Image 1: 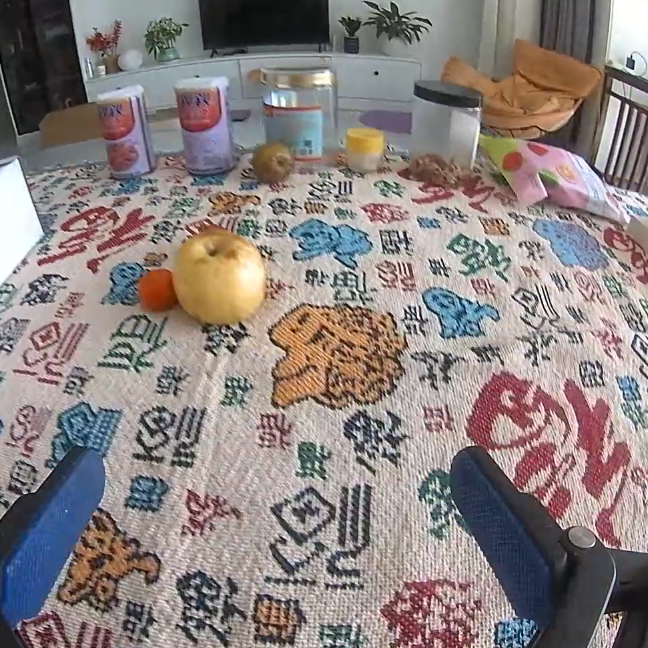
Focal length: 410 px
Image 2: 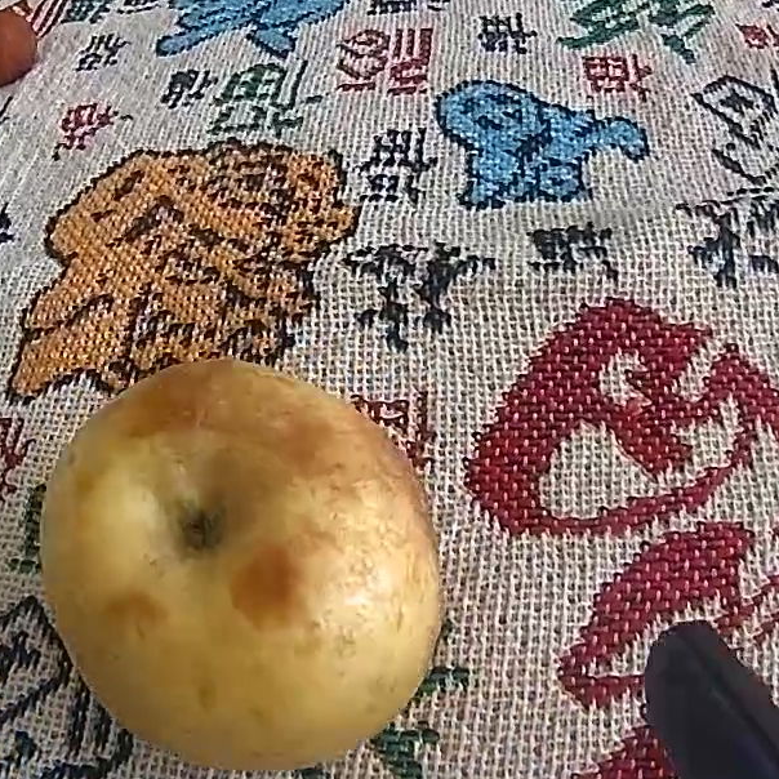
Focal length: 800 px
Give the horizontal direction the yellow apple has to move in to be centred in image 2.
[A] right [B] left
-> [A] right
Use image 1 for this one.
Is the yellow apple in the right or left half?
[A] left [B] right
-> [A] left
